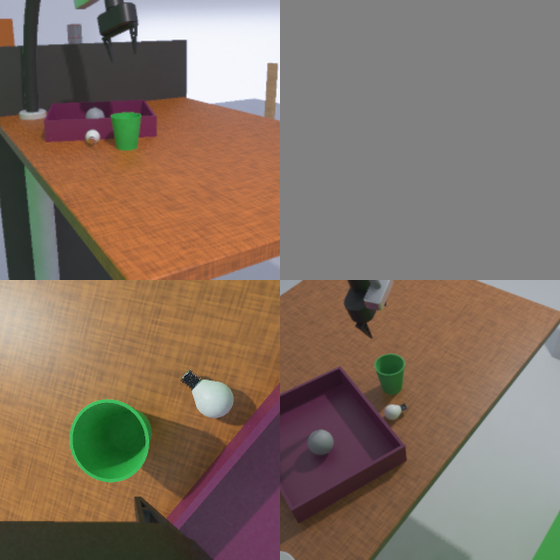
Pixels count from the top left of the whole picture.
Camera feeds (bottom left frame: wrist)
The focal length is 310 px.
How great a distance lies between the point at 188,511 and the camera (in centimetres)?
28.8

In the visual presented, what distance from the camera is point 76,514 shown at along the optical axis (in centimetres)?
37.4

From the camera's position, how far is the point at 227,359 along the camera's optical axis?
0.328 metres

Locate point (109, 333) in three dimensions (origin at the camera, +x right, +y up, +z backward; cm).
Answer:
(-3.5, 10.1, -35.1)

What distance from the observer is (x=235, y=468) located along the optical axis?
1.086 feet

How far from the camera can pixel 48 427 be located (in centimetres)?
37.4

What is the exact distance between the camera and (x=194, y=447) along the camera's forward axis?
0.341 m

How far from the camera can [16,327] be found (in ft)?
1.227

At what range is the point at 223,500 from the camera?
1.101 ft

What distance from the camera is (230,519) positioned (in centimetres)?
33.6

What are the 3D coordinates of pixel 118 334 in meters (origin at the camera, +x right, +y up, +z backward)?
(-0.025, 0.099, -0.349)
